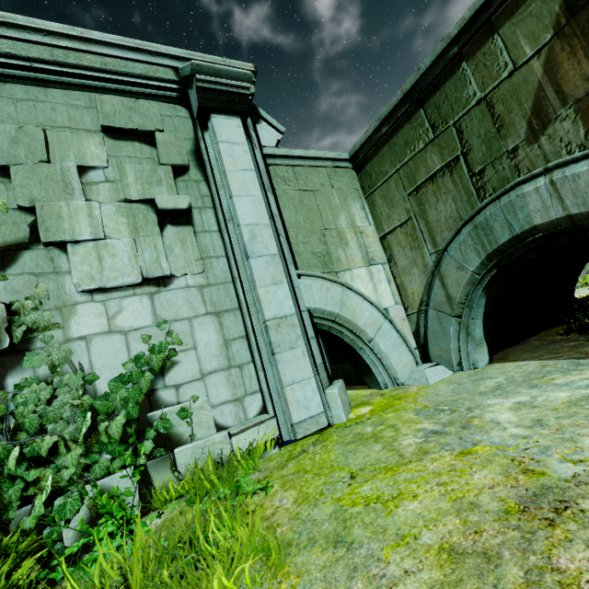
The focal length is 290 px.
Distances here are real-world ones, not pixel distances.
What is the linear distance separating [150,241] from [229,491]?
119 inches

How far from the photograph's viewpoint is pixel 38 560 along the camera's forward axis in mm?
2674

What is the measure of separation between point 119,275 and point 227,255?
1.37 meters

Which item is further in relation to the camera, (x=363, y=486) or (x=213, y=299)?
(x=213, y=299)

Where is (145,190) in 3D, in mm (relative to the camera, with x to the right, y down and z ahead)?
(-2027, -1424, 4016)

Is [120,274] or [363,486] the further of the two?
[120,274]

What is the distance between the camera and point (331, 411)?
4137 mm

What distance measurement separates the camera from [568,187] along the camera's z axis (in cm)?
336

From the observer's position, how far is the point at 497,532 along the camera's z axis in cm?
152

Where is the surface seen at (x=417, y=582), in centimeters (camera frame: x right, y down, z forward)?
(57, 134, 137)

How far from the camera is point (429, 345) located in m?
5.37

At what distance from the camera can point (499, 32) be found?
12.5ft

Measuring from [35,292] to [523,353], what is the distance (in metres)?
7.04

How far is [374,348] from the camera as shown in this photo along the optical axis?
17.3 feet

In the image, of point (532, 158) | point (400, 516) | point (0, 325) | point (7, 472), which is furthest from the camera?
point (532, 158)

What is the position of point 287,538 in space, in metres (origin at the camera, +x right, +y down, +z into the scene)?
(-0.05, 1.66, 2.00)

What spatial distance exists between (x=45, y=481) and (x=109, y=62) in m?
5.28

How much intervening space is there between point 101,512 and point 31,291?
2.40 metres

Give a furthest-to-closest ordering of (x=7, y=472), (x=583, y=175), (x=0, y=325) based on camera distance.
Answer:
1. (x=583, y=175)
2. (x=0, y=325)
3. (x=7, y=472)

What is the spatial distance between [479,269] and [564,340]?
7.75 feet

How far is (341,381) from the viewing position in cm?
488

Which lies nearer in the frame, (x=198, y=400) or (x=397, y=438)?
(x=397, y=438)

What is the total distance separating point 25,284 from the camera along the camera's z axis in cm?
328
